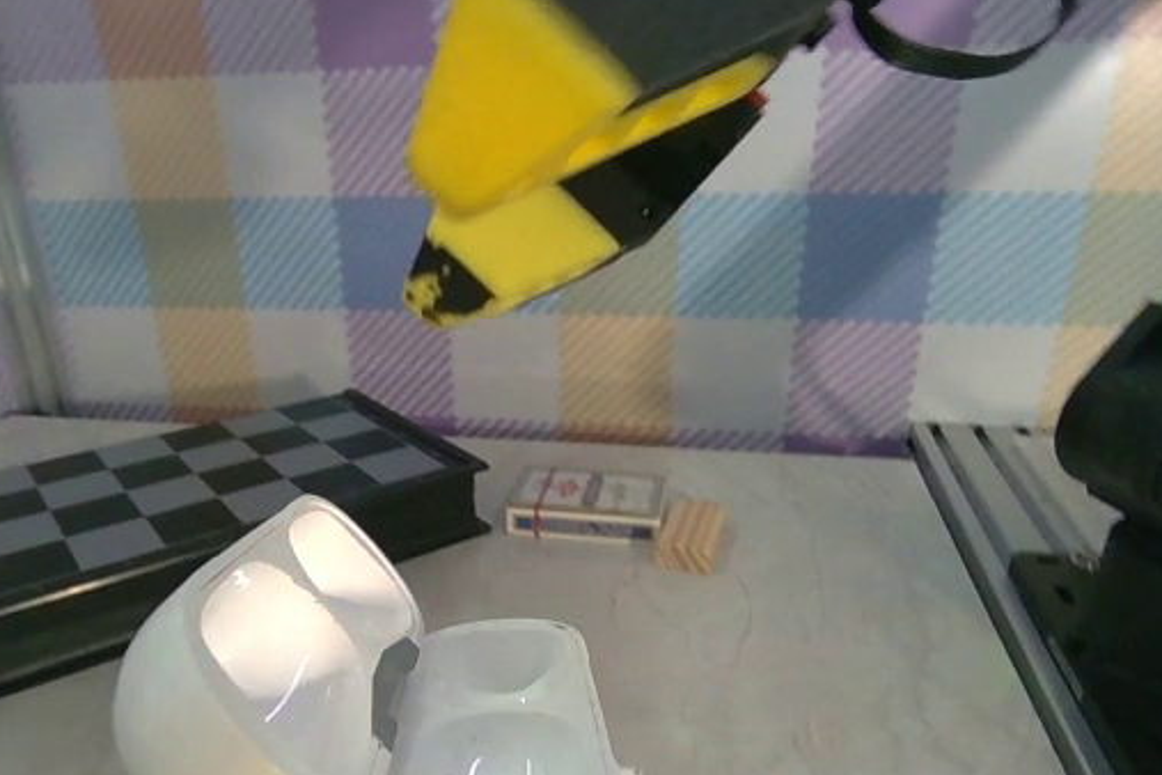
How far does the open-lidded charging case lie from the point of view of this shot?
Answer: 2.7 inches.
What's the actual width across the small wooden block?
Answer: 1.3 inches.
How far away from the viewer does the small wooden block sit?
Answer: 19.2 inches.
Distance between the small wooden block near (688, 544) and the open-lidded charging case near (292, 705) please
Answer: 17.1 inches.
